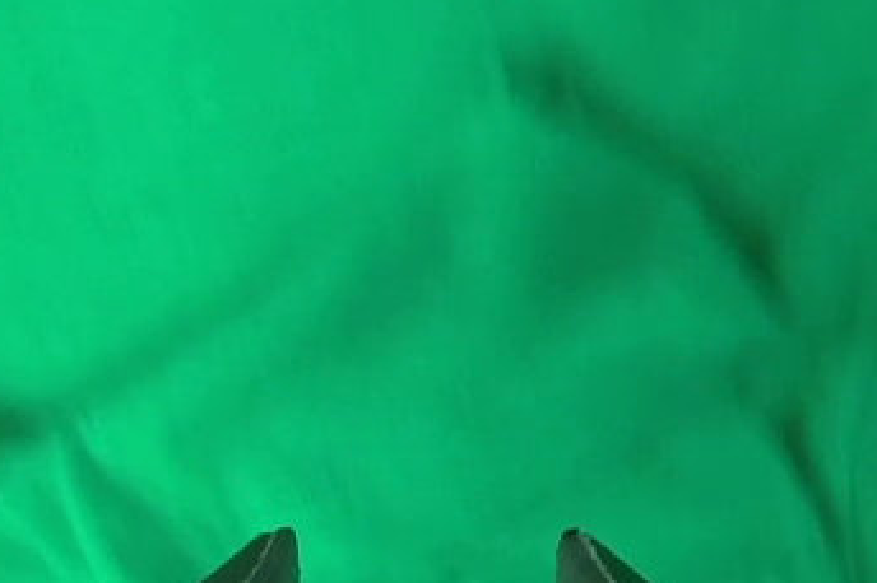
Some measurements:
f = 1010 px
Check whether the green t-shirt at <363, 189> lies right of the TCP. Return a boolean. false
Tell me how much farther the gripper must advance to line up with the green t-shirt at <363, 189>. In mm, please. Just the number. 80
